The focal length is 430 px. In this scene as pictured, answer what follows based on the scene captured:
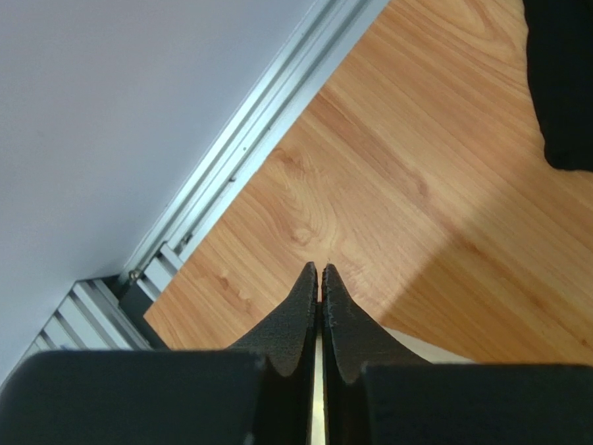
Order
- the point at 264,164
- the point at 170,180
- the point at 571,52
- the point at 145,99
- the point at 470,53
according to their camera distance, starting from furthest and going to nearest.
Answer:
the point at 170,180, the point at 264,164, the point at 145,99, the point at 470,53, the point at 571,52

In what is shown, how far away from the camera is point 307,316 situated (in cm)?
10.0

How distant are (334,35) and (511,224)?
20.7cm

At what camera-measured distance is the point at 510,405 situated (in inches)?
1.19

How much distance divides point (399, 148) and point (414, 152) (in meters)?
0.011

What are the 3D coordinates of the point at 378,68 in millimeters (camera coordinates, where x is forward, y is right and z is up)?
(324, 63, 118)

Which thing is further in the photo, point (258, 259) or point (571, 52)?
point (258, 259)

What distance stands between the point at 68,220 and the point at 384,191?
0.264 meters

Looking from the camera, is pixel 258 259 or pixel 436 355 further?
pixel 258 259

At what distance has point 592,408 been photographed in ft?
0.098

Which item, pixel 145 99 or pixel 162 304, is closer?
pixel 145 99

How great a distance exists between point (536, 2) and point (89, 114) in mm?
314

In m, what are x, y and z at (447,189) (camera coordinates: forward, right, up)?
(0.305, 0.110, 0.024)

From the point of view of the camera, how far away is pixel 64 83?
0.277 meters

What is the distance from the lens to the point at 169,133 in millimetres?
377

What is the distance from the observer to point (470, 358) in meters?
0.299

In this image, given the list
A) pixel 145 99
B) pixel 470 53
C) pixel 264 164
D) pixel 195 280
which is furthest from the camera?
pixel 195 280

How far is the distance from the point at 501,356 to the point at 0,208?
369 millimetres

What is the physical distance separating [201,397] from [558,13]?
0.325 meters

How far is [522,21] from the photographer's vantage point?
0.931 feet

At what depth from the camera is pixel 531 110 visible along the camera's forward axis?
0.283 m

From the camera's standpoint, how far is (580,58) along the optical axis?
255 mm

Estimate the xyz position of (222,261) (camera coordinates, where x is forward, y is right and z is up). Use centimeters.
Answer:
(37.8, -6.4, -3.4)
